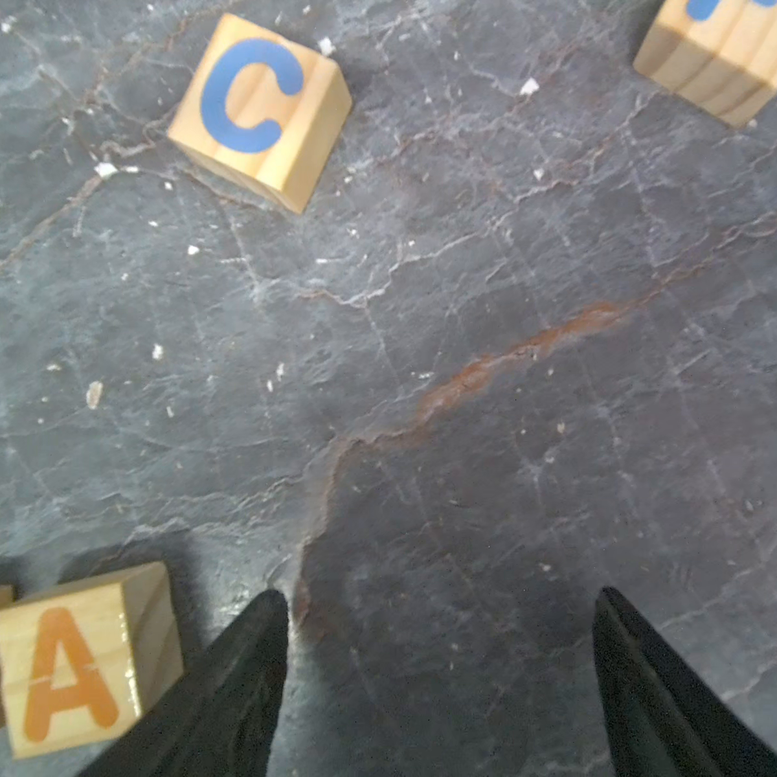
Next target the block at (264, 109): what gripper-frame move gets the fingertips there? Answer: left: 4.1 cm, up: 9.5 cm and forward: 5.1 cm
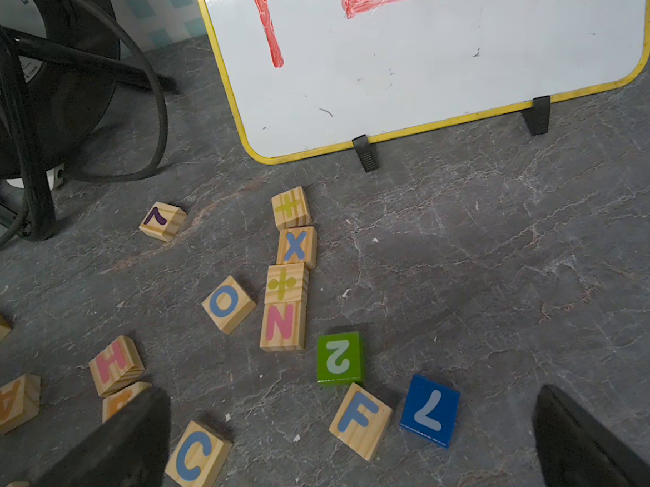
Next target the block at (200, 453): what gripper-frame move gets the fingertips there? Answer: left: 9.9 cm, down: 15.4 cm and forward: 8.5 cm
